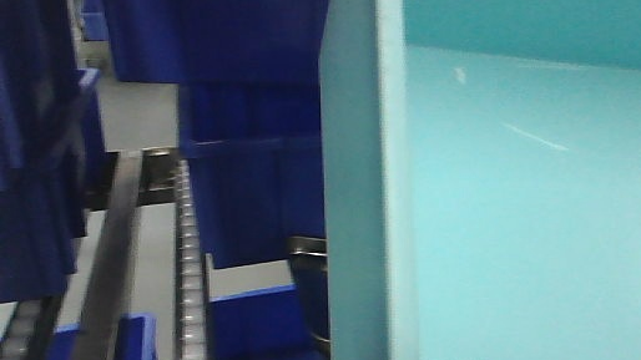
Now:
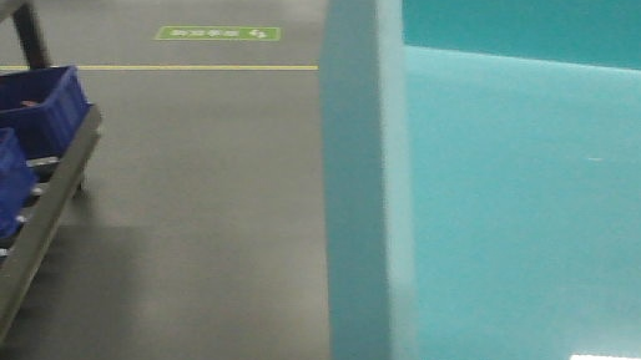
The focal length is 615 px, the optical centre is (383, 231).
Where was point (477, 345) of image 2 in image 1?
[477, 340]
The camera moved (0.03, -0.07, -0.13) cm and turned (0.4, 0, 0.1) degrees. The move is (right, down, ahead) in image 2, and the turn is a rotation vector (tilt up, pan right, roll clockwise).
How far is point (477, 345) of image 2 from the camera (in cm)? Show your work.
In image 1: (477, 340)
Lens distortion: small
Without the rotation = (477, 340) rotated by (-0.4, 0, -0.1) degrees = (477, 344)
Parallax in y = 344 - 345 = -1 px, too small to triangulate
Depth ≈ 19.8 cm
